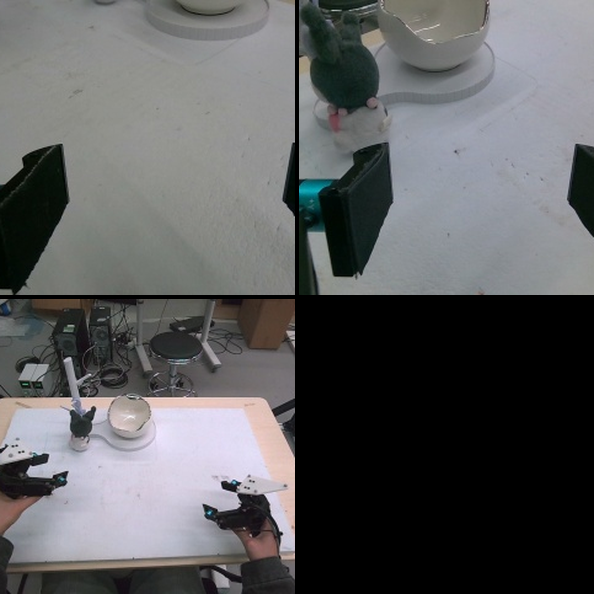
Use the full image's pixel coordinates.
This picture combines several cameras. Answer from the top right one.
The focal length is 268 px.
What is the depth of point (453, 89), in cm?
32.1
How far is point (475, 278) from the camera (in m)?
0.198
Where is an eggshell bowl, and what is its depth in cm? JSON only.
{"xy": [434, 31], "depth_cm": 36.2}
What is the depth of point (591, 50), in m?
0.408
